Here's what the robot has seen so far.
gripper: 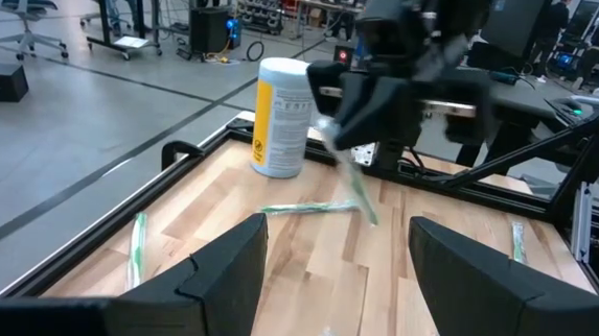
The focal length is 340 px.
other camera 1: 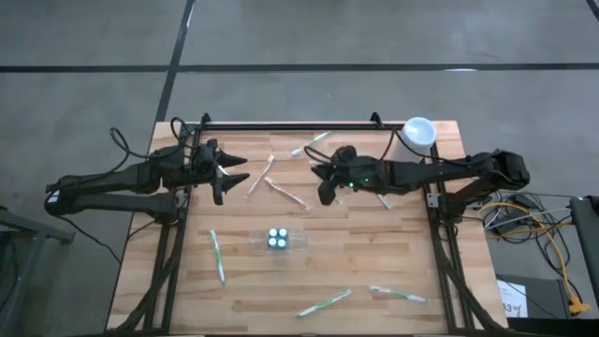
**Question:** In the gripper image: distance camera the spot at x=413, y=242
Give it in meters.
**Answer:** 0.10 m

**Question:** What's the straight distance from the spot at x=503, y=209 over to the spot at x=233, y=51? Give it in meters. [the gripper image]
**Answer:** 4.90 m

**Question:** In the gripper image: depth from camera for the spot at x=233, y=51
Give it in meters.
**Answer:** 5.03 m

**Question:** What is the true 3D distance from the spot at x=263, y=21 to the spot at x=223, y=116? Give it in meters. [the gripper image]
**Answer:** 3.11 m

